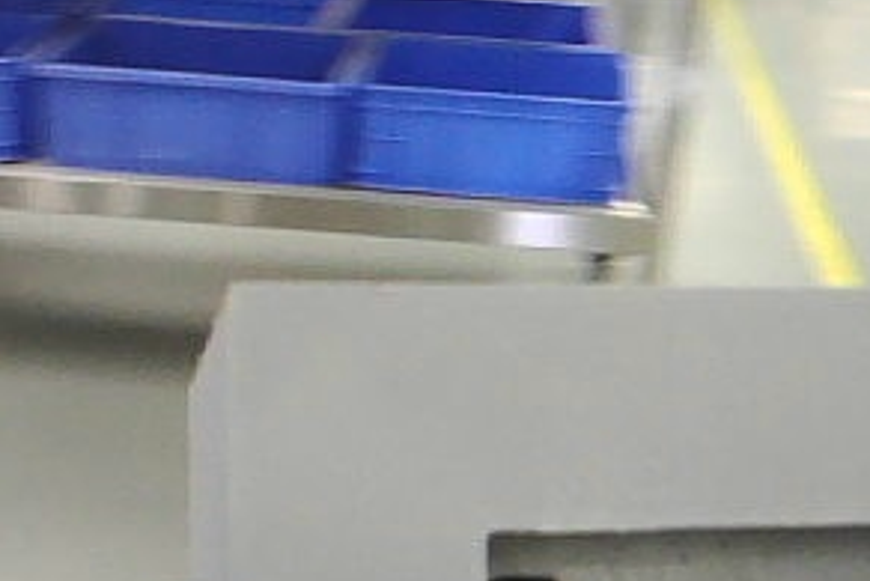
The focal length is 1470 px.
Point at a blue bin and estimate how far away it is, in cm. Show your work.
Position in the image: (466, 120)
Edges: (362, 112), (624, 128)
Apparent size = √((624 - 362)² + (128 - 112)²) = 262 px
Physical size ≈ 38.1 cm
Depth = focal length · physical size / apparent size = 1470 · 38.1 / 262 = 213.8 cm
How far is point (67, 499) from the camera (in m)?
2.093
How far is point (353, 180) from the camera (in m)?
2.225
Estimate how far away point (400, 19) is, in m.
2.691
